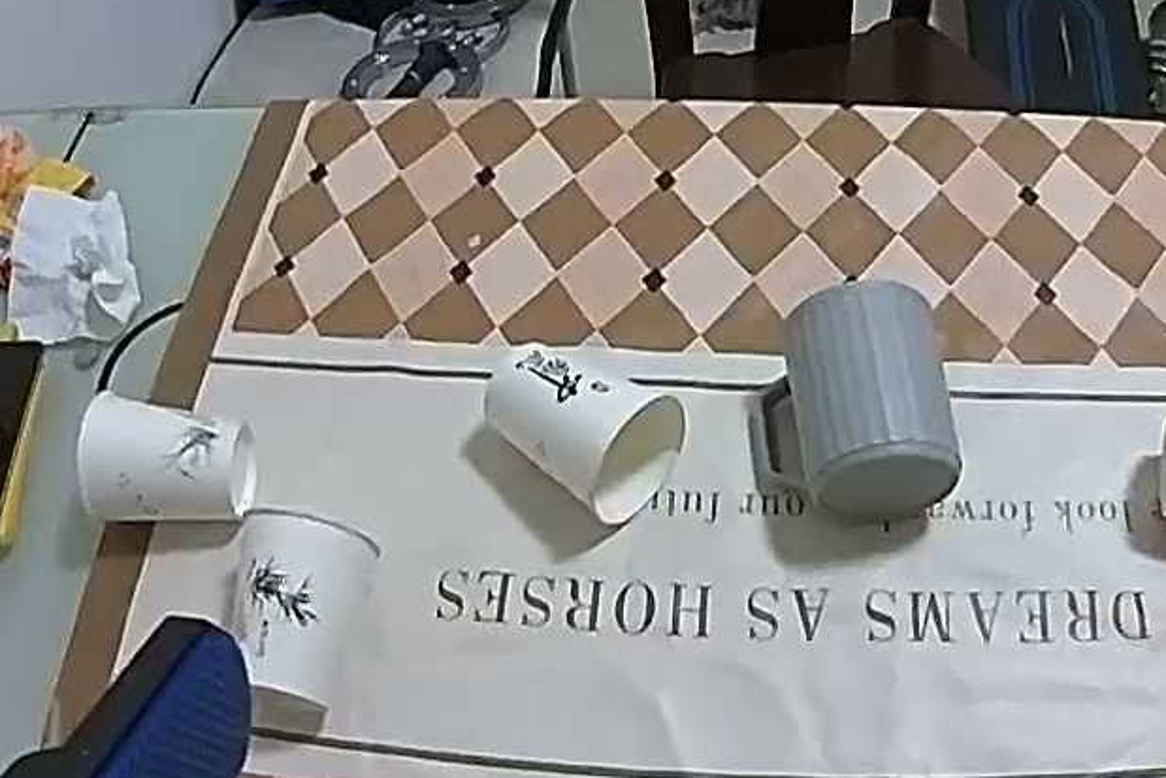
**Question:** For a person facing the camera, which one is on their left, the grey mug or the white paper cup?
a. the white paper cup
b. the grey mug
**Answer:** b

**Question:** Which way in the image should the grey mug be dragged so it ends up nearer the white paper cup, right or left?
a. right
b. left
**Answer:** b

